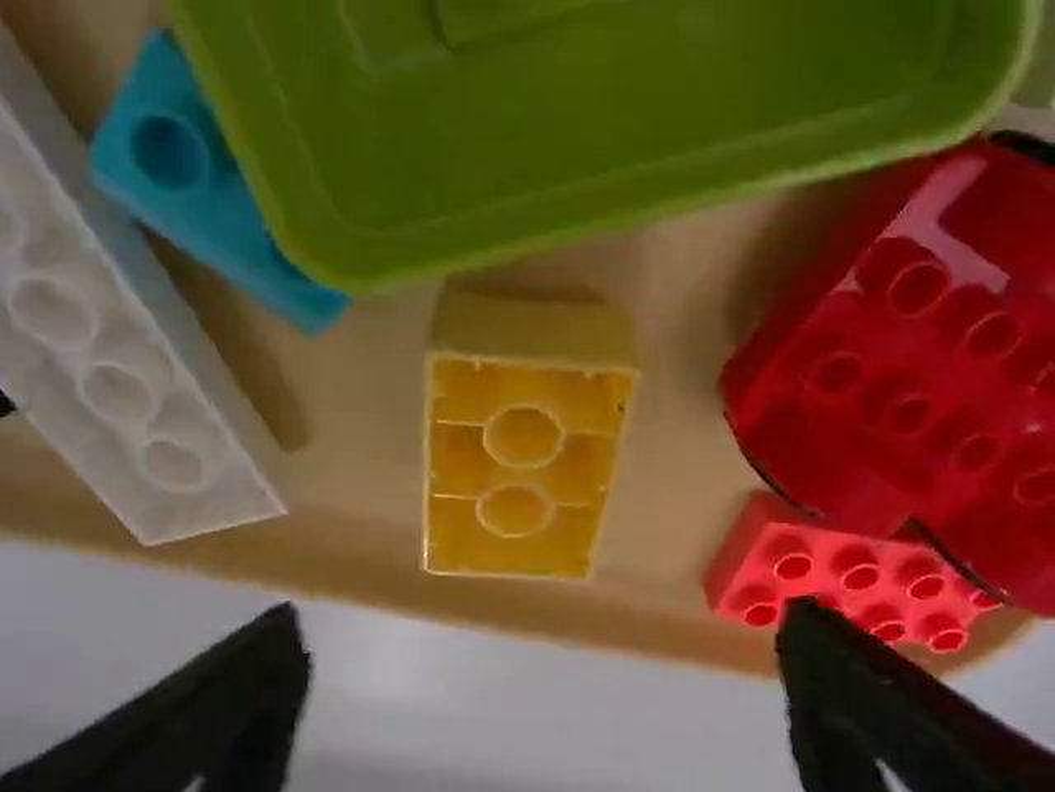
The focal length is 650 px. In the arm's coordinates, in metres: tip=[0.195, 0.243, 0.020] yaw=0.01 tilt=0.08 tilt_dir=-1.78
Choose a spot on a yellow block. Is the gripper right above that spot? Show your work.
Yellow block: pixel (518, 469)
Spot straight below the gripper: (546, 532)
Error right in the image ≈ -0.005 m
Error up in the image ≈ 0.013 m
Image right, in the arm's axes = (cos(yaw), sin(yaw)) = (cos(0.01), sin(0.01)) = (1.000, 0.010)
Image up, in the arm's axes = (-sin(yaw), cos(yaw)) = (-0.010, 1.000)
Move = error right · image right + error up · image up = -0.005 · (1.000, 0.010) + 0.013 · (-0.010, 1.000) = (-0.005, 0.013) m
Goal = tip + move = (0.195, 0.243) + (-0.005, 0.013) = (0.190, 0.256) m
Length of the move = √((-0.005)² + 0.013²) = 0.014 m
Lined up (within 0.02 m)? 0.014 < 0.02, so yes
